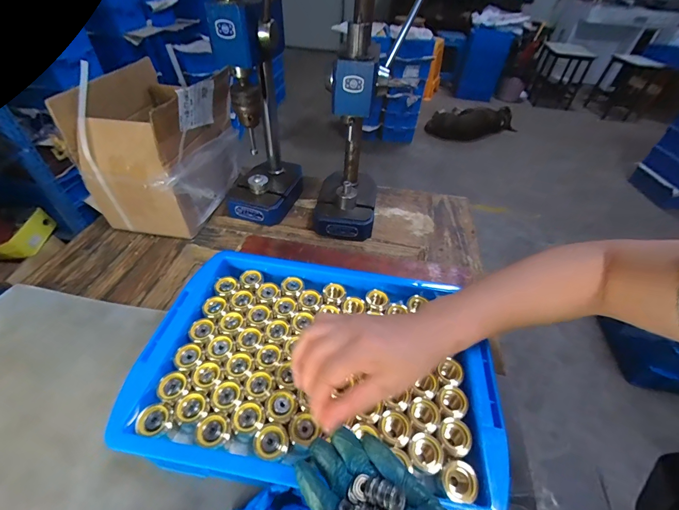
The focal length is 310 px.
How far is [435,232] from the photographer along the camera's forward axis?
2.183 ft

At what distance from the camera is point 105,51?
4.320ft

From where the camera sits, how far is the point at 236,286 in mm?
411

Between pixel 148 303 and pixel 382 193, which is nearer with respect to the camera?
pixel 148 303

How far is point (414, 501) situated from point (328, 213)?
0.496 metres

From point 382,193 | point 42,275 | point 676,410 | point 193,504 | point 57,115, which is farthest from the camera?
point 676,410

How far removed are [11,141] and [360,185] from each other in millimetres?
998

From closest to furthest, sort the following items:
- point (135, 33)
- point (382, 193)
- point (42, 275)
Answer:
point (42, 275) < point (382, 193) < point (135, 33)

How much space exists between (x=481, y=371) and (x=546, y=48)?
2.747 metres

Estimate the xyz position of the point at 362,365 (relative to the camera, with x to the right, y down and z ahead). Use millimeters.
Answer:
(18, 83, 232)

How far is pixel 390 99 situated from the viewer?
6.222 ft

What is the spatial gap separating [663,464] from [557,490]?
0.540m

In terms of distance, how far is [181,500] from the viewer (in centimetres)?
32.9

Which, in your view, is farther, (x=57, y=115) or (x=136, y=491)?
(x=57, y=115)

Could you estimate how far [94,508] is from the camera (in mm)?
320

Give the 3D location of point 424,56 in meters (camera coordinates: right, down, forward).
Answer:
(0.445, -1.041, 1.635)

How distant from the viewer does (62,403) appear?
0.379 m

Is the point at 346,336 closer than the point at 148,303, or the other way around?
the point at 346,336

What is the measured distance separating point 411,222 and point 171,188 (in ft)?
1.569

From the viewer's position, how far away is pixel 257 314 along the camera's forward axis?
37.9 centimetres

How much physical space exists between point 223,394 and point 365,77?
453 mm

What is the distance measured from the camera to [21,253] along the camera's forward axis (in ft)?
3.556

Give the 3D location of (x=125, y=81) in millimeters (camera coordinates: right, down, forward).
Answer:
(-406, -329, 590)
